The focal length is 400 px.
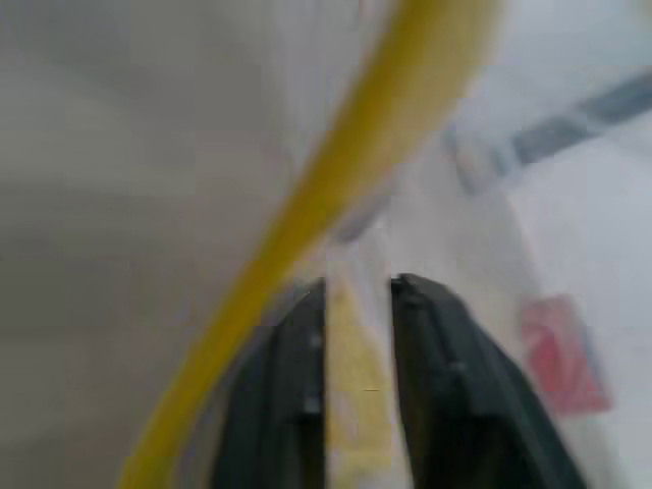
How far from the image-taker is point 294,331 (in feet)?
0.235

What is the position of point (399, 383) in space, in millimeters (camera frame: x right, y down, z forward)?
(16, 27, 79)

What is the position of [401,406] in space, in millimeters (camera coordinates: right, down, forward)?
(16, 32, 79)

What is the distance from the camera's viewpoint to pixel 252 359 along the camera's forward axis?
0.066 meters

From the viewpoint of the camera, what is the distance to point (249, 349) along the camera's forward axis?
0.068m

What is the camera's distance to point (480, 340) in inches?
2.73

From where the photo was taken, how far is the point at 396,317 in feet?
0.276

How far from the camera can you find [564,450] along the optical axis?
6.0 centimetres

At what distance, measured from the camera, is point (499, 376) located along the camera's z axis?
0.212 ft

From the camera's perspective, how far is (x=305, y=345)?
6.9cm

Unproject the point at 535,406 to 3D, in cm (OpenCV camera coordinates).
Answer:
(3.4, 2.6, 6.2)

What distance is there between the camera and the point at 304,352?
0.068 m
